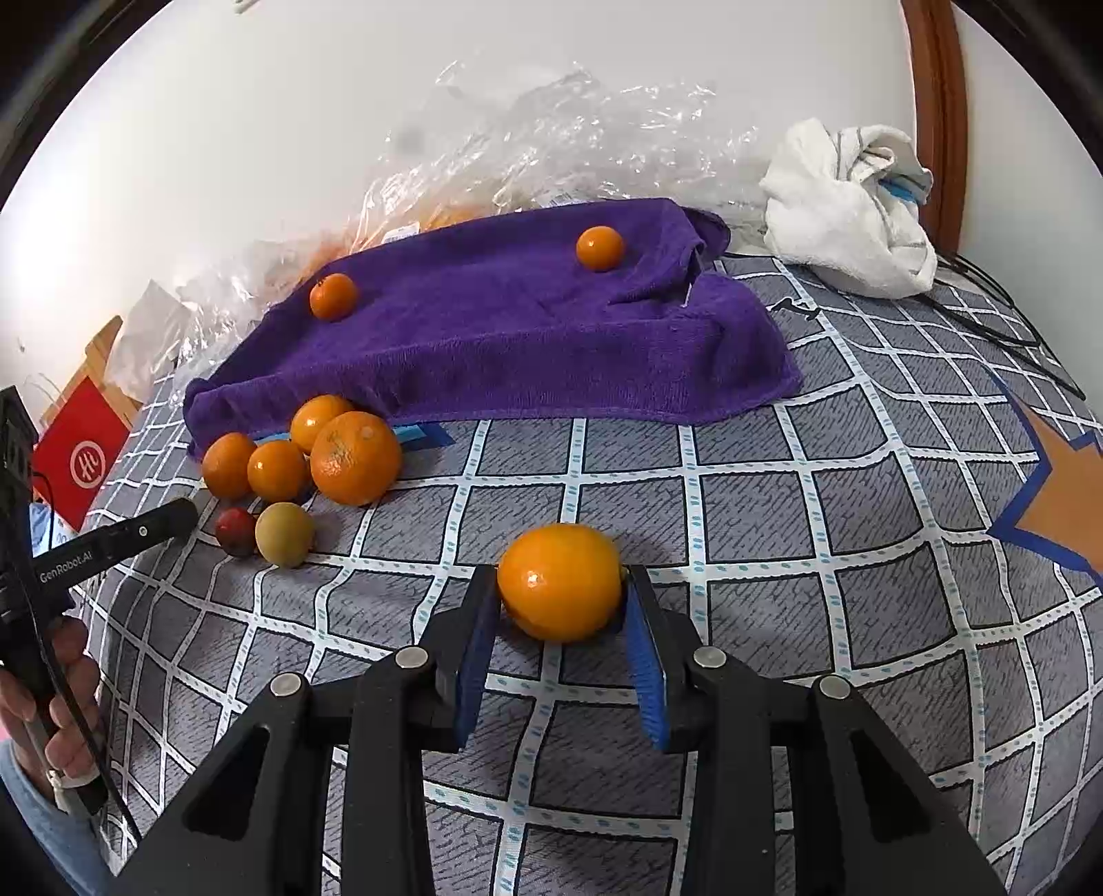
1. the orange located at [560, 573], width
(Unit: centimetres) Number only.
3.1
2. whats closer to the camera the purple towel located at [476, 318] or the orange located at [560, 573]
orange
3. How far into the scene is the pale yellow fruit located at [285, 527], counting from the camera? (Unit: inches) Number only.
5.7
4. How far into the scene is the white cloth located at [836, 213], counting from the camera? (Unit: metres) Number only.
0.182
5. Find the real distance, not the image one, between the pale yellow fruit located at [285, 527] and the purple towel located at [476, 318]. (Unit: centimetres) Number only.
16.7
